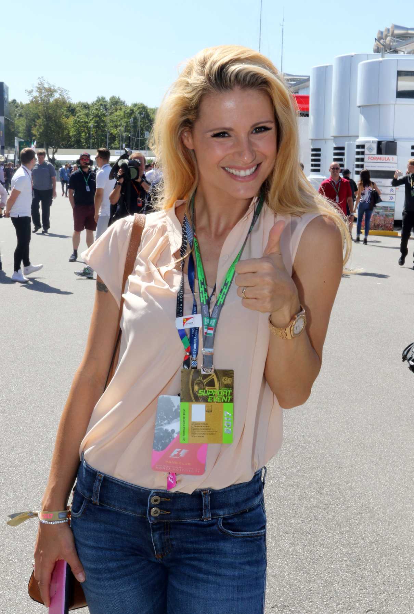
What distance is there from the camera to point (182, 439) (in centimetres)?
182

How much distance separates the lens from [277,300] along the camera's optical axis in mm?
1685

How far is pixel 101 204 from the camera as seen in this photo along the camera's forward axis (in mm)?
12586

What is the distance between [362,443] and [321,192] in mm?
8584

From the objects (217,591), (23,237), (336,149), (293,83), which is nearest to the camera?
(217,591)

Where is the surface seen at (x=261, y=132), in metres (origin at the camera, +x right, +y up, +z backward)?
(0.16, 0.50, -2.04)

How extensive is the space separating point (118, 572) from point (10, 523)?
1.35 ft

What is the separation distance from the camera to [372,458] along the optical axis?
4.62 m

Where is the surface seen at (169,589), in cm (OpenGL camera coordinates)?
(-9, -71, -179)

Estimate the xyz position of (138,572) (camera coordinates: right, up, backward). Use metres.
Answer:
(-0.17, -0.66, -1.79)

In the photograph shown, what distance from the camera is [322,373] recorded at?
261 inches

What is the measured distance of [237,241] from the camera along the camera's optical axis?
1980mm

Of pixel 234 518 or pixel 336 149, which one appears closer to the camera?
pixel 234 518

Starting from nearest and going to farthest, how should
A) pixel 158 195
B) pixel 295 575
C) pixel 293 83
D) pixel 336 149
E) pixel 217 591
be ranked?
pixel 217 591 < pixel 158 195 < pixel 295 575 < pixel 336 149 < pixel 293 83

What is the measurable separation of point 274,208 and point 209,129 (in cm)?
30

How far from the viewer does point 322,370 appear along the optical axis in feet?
22.0

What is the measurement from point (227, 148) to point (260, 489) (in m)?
0.94

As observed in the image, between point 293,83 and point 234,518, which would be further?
point 293,83

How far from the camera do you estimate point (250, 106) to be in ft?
6.58

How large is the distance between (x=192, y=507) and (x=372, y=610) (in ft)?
5.45

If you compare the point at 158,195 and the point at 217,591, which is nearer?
the point at 217,591

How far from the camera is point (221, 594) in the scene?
5.57ft

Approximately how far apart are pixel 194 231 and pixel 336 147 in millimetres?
27498
